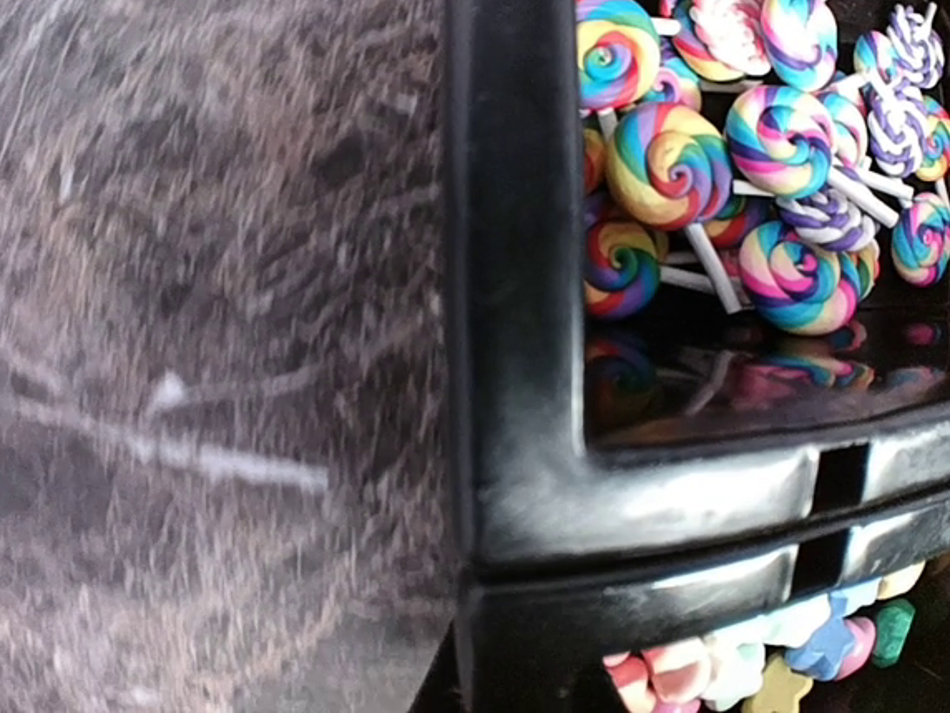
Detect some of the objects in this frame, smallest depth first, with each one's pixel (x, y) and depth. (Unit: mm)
- rainbow swirl lollipop: [668, 168]; 96 mm
- rainbow swirl lollipop: [781, 138]; 96 mm
- purple white twisted lollipop: [827, 220]; 102 mm
- rainbow swirl lollipop: [676, 82]; 103 mm
- rainbow swirl lollipop: [799, 288]; 103 mm
- rainbow swirl lollipop: [851, 142]; 103 mm
- rainbow swirl lollipop: [621, 270]; 103 mm
- rainbow swirl lollipop: [741, 215]; 106 mm
- purple white twisted lollipop: [919, 50]; 107 mm
- purple white twisted lollipop: [897, 123]; 107 mm
- pink charm: [862, 630]; 132 mm
- green charm: [894, 620]; 134 mm

